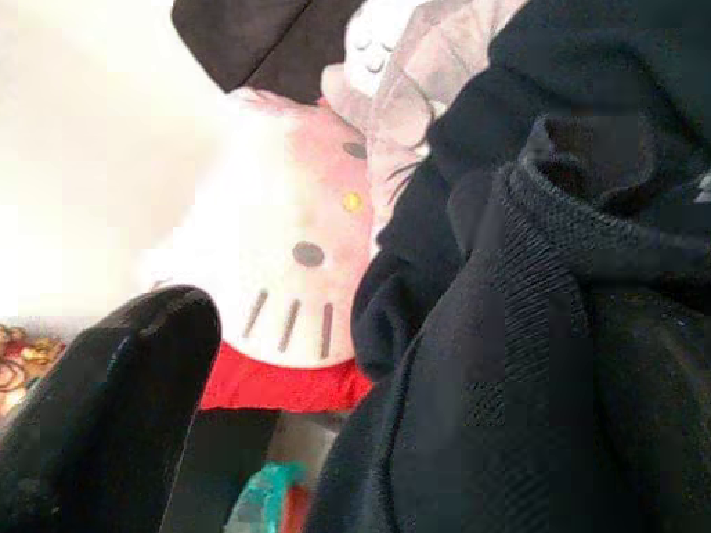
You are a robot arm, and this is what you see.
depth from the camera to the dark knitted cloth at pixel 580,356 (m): 0.084
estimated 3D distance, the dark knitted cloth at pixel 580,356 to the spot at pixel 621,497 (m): 0.020
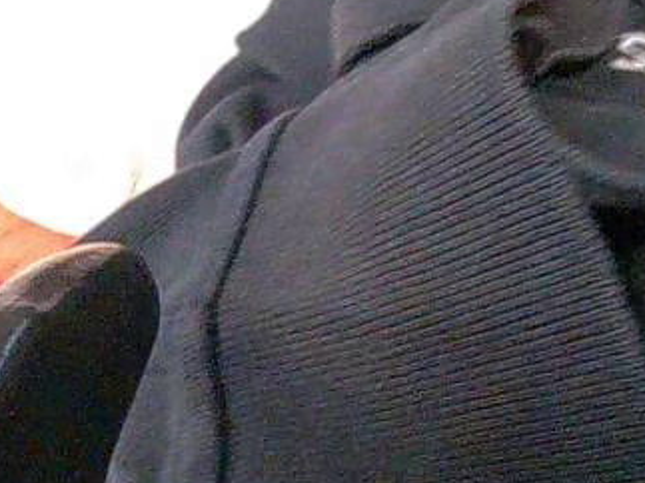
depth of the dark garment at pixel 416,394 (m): 0.095
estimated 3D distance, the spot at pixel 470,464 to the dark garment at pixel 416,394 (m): 0.013
